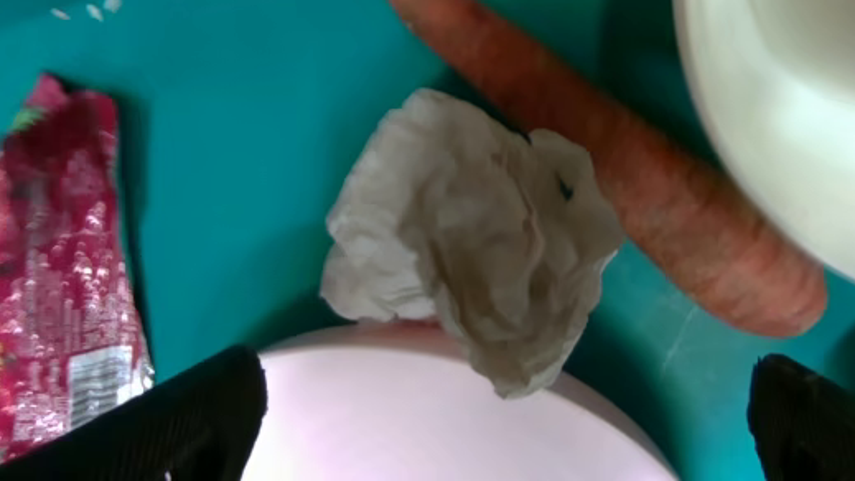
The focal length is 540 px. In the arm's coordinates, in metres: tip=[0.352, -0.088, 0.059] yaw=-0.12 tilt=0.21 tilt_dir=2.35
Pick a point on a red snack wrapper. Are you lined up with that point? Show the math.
Red snack wrapper: pixel (66, 366)
Going straight down, the gripper lands at: (503, 374)
Gap right in the image ≈ -0.152 m
Gap up in the image ≈ -0.050 m
Image right, in the arm's axes = (cos(yaw), sin(yaw)) = (cos(-0.12), sin(-0.12)) = (0.993, -0.120)
Image up, in the arm's axes = (-sin(yaw), cos(yaw)) = (0.120, 0.993)
Move = gap right × image right + gap up × image up = -0.152 × (0.993, -0.120) + (-0.050) × (0.120, 0.993) = (-0.157, -0.031) m
New position = tip + move = (0.352, -0.088) + (-0.157, -0.031) = (0.195, -0.119) m
Distance to move = √((-0.157)² + (-0.031)²) = 0.160 m
Lined up (within 0.02 m)? 0.160 ≥ 0.02, so no
